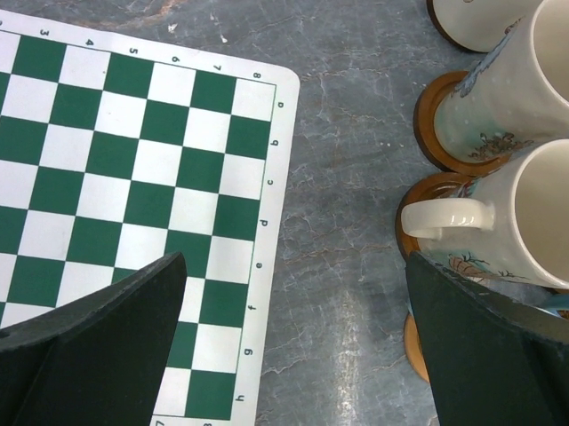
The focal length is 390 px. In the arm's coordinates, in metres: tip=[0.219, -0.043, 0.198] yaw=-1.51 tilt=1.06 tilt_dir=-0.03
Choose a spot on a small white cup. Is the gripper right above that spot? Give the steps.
Small white cup: pixel (536, 225)
Going straight down, the gripper lands at: (262, 273)
Offset right in the image ≈ 0.203 m
Offset up in the image ≈ 0.035 m
Image right, in the arm's axes = (cos(yaw), sin(yaw)) = (cos(-1.51), sin(-1.51)) = (0.061, -0.998)
Image up, in the arm's axes = (-sin(yaw), cos(yaw)) = (0.998, 0.061)
Move = offset right * image right + offset up * image up = 0.203 * (0.061, -0.998) + 0.035 * (0.998, 0.061) = (0.047, -0.200) m
New position = tip + move = (0.219, -0.043) + (0.047, -0.200) = (0.266, -0.243) m
Distance to move = sqrt(0.047^2 + (-0.200)^2) = 0.205 m
Lined up (within 0.02 m)? 0.205 >= 0.02, so no
